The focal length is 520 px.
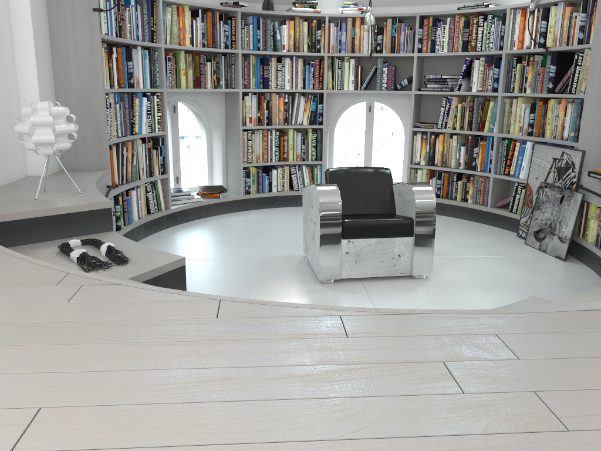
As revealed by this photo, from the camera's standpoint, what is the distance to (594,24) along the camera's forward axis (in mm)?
3961

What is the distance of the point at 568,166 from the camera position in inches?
165

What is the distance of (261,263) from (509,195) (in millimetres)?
2803

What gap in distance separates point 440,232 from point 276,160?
1.93m

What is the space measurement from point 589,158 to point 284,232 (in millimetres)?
2616

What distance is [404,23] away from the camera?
5344 millimetres

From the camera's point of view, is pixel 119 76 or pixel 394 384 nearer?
pixel 394 384

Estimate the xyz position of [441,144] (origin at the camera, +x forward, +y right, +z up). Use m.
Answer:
(5.40, 1.47, 0.68)

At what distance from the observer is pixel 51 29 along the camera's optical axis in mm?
3634

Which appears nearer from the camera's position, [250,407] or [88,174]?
[250,407]

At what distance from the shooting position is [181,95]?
207 inches

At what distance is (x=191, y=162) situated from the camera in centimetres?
2574

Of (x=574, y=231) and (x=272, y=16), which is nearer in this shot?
(x=574, y=231)

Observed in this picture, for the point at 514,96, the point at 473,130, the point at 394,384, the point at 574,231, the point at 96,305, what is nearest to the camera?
the point at 394,384

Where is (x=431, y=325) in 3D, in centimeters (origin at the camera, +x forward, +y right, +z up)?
(141, 35, -31)

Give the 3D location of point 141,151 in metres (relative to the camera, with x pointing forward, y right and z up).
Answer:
(4.53, -1.38, 0.51)

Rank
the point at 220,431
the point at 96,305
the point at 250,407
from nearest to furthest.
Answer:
the point at 220,431 → the point at 250,407 → the point at 96,305

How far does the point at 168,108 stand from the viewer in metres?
14.3

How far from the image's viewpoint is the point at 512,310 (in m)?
1.51

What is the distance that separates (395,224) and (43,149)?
2.23m

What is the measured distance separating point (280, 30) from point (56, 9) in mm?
2427

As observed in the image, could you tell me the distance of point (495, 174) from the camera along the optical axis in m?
5.07

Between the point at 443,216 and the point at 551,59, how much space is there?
1831 mm
